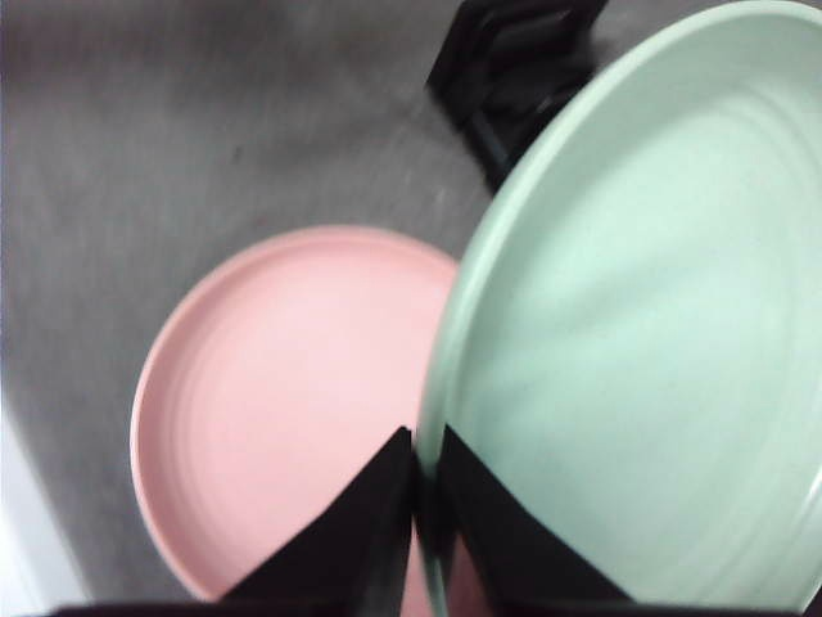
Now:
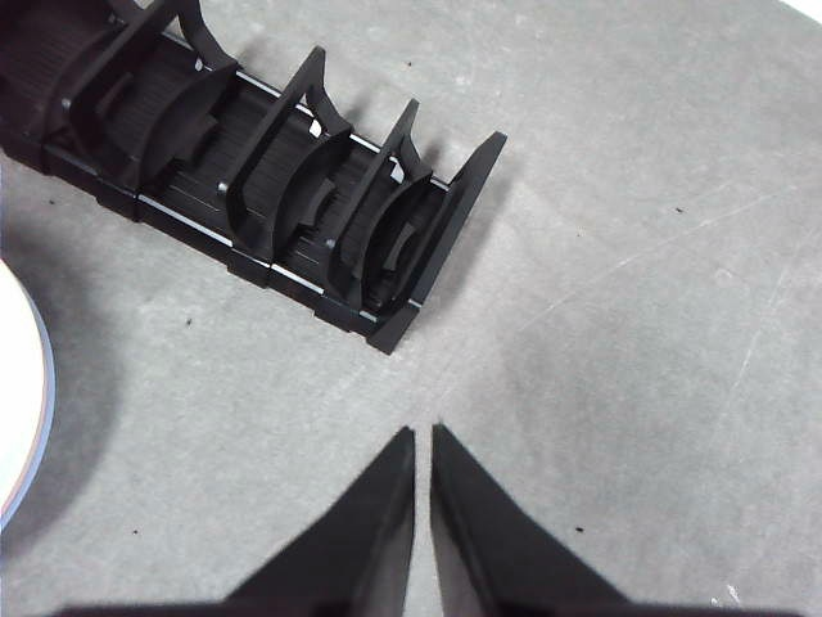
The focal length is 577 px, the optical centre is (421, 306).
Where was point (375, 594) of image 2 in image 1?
on the gripper
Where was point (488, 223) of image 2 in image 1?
hidden
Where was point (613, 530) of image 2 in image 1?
out of view
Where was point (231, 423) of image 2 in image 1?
hidden
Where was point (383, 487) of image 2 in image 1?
on the gripper
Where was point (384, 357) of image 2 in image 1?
hidden
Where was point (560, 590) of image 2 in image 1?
on the gripper
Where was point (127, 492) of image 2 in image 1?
out of view
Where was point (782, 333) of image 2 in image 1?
out of view
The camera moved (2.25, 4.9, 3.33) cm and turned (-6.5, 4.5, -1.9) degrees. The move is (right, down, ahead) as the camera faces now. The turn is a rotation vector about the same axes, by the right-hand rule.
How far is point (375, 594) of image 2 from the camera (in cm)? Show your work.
Same point in image 1: it moves with the camera, so can't triangulate
Estimated depth ≈ 7.5 cm
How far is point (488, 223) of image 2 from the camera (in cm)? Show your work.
Same point in image 1: hidden, so can't triangulate
Estimated depth ≈ 33.9 cm
